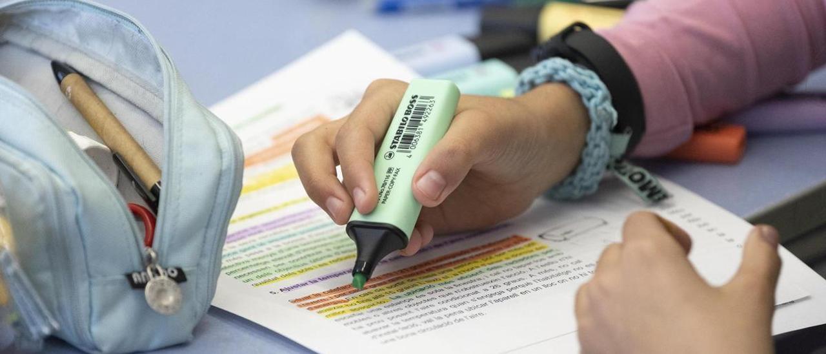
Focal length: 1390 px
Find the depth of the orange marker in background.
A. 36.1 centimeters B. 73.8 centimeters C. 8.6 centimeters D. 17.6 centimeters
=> B
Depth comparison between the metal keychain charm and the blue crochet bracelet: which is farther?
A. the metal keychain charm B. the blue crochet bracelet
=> B
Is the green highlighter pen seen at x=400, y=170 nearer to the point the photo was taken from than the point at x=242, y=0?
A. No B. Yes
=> B
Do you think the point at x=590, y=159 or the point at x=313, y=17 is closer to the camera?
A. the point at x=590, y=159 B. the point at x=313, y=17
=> A
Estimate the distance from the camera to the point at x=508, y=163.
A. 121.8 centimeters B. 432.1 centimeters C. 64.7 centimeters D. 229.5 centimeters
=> C
